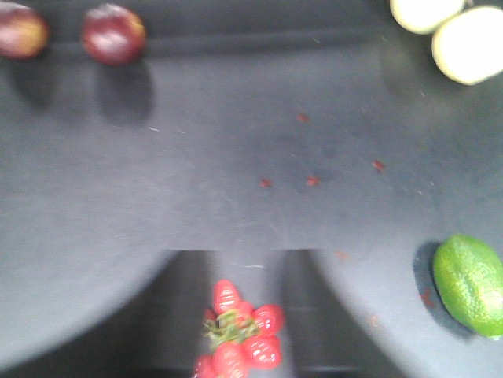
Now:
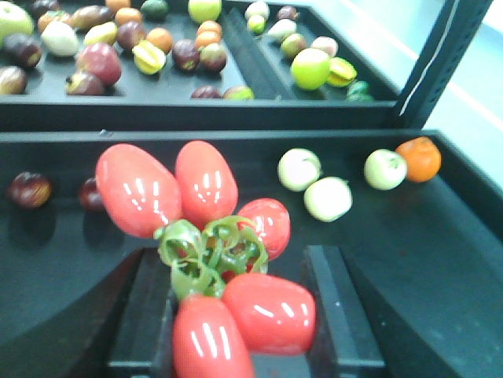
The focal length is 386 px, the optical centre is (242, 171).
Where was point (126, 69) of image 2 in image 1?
out of view
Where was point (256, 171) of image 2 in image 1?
[353, 0]
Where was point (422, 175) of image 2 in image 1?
out of view
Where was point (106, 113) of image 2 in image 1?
out of view
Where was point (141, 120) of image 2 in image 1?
out of view
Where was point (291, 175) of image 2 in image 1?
[417, 4]
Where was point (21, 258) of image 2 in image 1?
[11, 131]
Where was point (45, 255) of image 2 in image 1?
[43, 127]
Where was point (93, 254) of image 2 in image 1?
[111, 128]
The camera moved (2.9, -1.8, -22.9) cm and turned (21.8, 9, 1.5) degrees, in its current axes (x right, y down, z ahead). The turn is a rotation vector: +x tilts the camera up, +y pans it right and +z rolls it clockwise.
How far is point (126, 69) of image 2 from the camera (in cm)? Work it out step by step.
Same point in image 1: out of view, so can't triangulate
Estimated depth: about 104.2 cm
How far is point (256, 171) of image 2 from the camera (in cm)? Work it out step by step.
Same point in image 1: (353, 0)
Lens distortion: small
Without the rotation = (353, 0) rotated by (-21.8, -9, -1.5) degrees = (280, 158)
Parallax in x = 280 - 256 = 24 px
Pixels from centre = 280 - 242 = 38 px
Depth = (focal length * move right - pixels from centre * move ahead) / parallax = (386 * 2.9 - 38 * (-22.9)) / 24 = (1119.4 - (-870.2)) / 24 = 1989.6 / 24 = 82.9 cm
